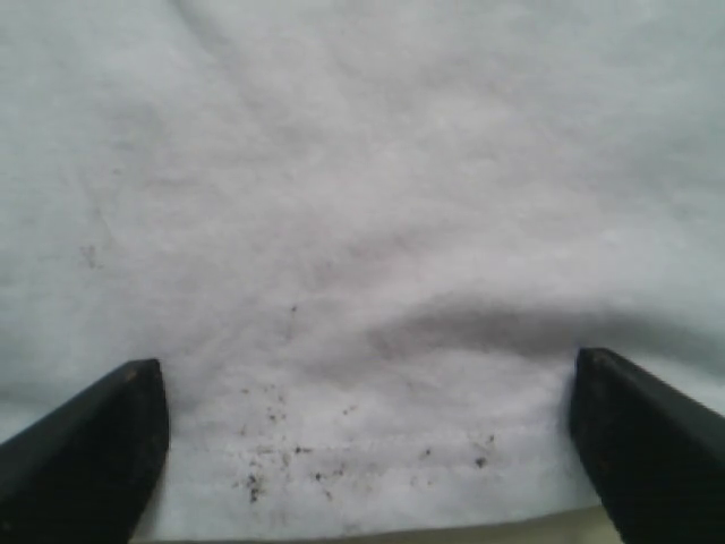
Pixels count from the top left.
What distance separates the speckled hem at (363, 442) from the camera? Use a full sentence.
In camera coordinates, the speckled hem at (363, 442) has a depth of 12.4 cm.
Please determine how far apart the spot at pixel (196, 322) and the speckled hem at (363, 442) are. Use a full sentence.
Taking depth into account, the spot at pixel (196, 322) and the speckled hem at (363, 442) are 4.5 cm apart.
please estimate depth for the spot at pixel (211, 39)
Use a full sentence.
The camera is separated from the spot at pixel (211, 39) by 11.5 cm.
Please give distance of the spot at pixel (451, 298) from the spot at pixel (419, 53). Use a full sentence.
distance from the spot at pixel (451, 298) to the spot at pixel (419, 53) is roughly 5.2 cm
Find the depth of the spot at pixel (624, 115). Use a full sentence.
The camera is separated from the spot at pixel (624, 115) by 11.8 cm.
